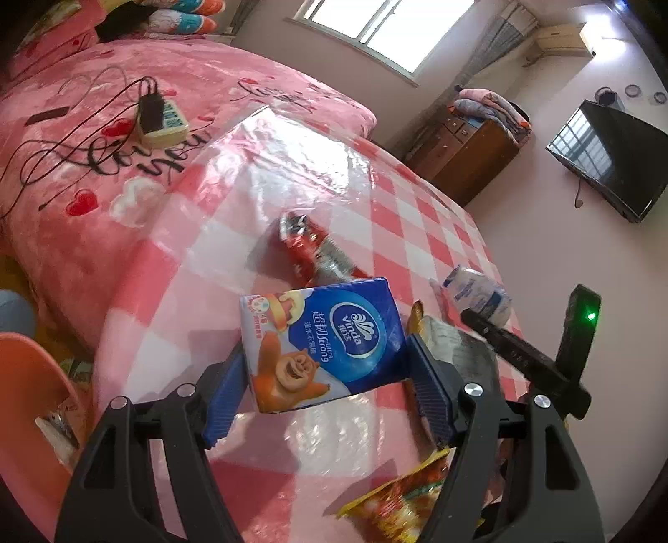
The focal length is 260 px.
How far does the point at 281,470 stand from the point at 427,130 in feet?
8.677

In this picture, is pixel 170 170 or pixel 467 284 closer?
pixel 467 284

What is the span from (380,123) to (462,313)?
2.526 meters

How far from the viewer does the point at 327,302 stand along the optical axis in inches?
4.44

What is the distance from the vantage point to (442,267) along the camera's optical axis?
355mm

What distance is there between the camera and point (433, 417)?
75 mm

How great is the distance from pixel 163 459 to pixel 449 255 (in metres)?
0.439

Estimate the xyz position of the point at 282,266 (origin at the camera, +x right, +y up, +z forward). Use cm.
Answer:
(-4.0, 0.6, 21.0)

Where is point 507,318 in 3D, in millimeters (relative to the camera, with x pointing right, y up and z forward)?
(195, -50, 229)

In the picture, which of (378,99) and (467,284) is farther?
(378,99)

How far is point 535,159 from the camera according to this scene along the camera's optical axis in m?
0.975

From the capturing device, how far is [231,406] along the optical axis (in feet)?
0.269

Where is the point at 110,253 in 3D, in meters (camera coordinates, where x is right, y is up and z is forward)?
(-0.244, 0.022, 0.207)

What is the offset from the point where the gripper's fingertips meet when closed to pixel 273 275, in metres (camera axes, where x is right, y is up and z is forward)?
(-0.045, 0.033, 0.069)

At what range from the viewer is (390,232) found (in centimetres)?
33.3

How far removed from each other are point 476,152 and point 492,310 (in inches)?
57.44

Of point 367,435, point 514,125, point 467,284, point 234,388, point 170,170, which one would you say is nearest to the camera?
point 234,388

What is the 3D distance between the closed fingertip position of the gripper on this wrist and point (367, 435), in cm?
8.9

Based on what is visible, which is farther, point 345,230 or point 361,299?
point 345,230

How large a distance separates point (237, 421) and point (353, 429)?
3.15 inches

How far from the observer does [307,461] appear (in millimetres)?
127

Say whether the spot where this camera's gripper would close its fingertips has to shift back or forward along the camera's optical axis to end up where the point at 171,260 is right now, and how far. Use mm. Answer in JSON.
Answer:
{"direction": "forward", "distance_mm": 21}

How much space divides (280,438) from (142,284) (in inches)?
4.96

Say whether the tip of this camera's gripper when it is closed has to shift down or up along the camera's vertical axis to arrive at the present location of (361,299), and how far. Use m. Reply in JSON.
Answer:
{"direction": "up", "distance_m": 0.023}

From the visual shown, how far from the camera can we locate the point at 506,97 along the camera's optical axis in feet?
4.975

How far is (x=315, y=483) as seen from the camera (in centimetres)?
11.9

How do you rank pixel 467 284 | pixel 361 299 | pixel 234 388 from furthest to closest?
pixel 467 284, pixel 361 299, pixel 234 388
